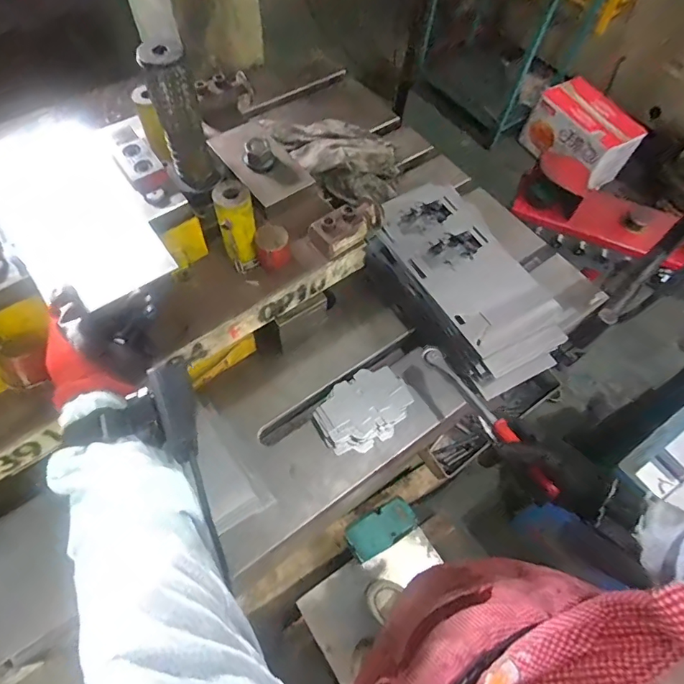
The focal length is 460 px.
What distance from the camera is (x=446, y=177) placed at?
86.4 cm

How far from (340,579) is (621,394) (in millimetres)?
1291

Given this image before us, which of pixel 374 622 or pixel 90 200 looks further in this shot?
pixel 374 622

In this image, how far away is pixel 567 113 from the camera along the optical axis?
2.311m

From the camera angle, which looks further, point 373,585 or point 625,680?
point 373,585

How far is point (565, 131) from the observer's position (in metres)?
2.262

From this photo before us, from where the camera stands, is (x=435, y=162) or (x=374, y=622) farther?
(x=374, y=622)

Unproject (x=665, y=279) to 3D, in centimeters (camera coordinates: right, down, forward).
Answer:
(79.2, -15.4, 114.6)

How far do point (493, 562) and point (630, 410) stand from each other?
153.8 cm

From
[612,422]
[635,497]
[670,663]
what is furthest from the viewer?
[612,422]

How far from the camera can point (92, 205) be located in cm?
48.8

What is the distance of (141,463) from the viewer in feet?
1.036

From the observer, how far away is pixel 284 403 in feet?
2.034

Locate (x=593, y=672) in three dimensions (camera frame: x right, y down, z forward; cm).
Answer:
(12.2, 16.1, 22.9)

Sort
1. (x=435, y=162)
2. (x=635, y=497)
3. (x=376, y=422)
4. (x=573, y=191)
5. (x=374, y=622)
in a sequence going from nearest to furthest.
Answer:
(x=635, y=497) → (x=376, y=422) → (x=435, y=162) → (x=573, y=191) → (x=374, y=622)

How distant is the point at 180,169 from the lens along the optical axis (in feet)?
1.830

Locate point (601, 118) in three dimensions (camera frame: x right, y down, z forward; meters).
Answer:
(1.263, -1.090, 2.266)

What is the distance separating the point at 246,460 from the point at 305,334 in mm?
179

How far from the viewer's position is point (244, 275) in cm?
55.3

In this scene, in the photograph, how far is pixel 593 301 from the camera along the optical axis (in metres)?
0.732

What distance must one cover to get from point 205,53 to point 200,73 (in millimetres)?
40

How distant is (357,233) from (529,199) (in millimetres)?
767

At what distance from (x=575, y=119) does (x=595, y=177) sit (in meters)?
0.306
